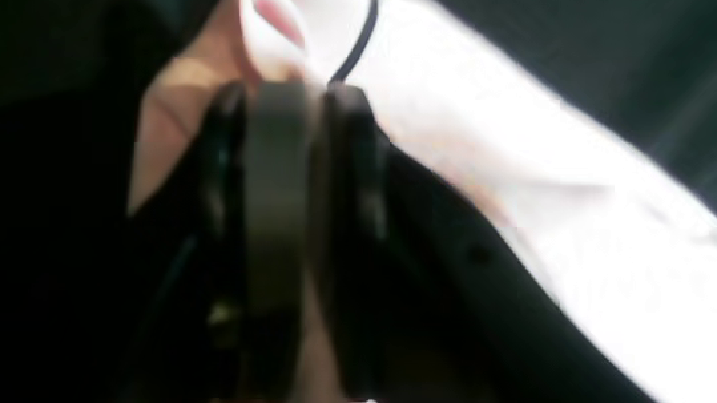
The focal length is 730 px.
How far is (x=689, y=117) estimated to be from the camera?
0.741 feet

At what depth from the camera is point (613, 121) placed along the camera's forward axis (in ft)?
0.680

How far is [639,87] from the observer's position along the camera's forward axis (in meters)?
0.211

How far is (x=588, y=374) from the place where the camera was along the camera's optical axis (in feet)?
0.219

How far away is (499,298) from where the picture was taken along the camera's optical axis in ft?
0.245

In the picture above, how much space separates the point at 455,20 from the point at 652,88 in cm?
7.5

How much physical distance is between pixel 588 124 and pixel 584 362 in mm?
142

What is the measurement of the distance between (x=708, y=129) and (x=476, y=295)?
187 mm

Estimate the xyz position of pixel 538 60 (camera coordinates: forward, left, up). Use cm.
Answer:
(18.7, -4.5, 3.6)

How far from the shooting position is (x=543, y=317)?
7.3 centimetres

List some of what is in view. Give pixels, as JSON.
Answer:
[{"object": "T-shirt", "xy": [623, 249]}]

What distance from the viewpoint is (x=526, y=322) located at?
2.83 inches

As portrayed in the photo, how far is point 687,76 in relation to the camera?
0.724 ft

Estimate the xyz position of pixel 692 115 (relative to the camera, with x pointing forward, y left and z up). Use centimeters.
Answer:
(22.6, -10.0, 2.6)
